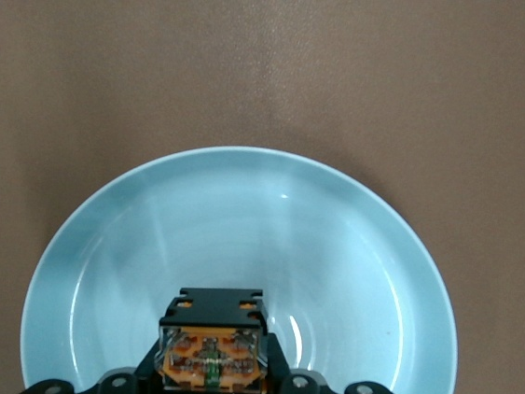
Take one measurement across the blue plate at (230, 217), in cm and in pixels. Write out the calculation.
Physical size ≈ 16.7 cm
Opposite edges: (43, 256), (447, 298)
Size in the image = sqrt((447 - 43)^2 + (298 - 256)^2) = 406 px
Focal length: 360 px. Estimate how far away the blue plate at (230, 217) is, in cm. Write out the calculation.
Depth = focal length * physical size / size in the image = 360 * 16.7 / 406 = 14.8 cm
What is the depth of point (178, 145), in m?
0.16
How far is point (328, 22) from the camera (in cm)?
14.7
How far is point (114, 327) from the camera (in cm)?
17.1
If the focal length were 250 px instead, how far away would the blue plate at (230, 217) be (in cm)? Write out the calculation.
Depth = focal length * physical size / size in the image = 250 * 16.7 / 406 = 10.3 cm
